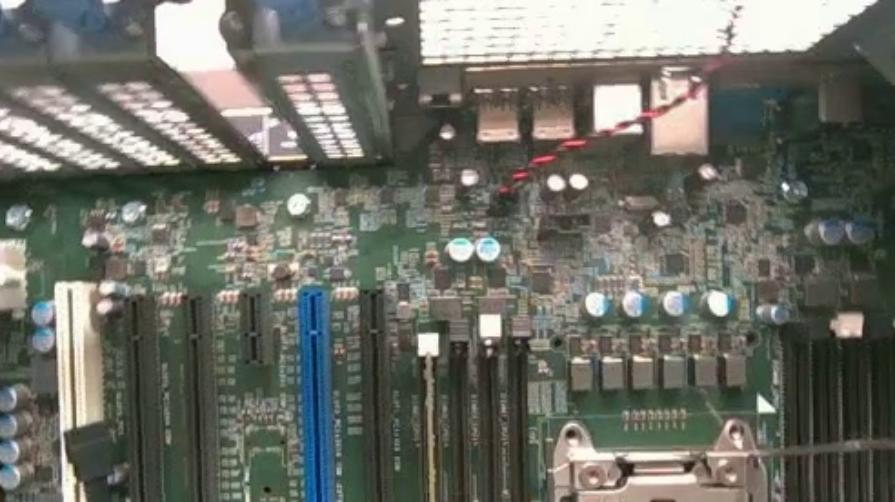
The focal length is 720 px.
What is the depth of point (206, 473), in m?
0.243
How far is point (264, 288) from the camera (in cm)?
25.1
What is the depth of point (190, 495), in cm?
25.3
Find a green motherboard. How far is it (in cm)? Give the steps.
Position in the image: (361, 364)
Edge pixels: (37, 409), (874, 400)
Size in pixels = √((874 - 37)² + (409 - 400)²) = 837 px
Actual size ≈ 29.3 cm
Distance = focal length · actual size / size in pixels = 720 · 29.3 / 837 = 25.2 cm
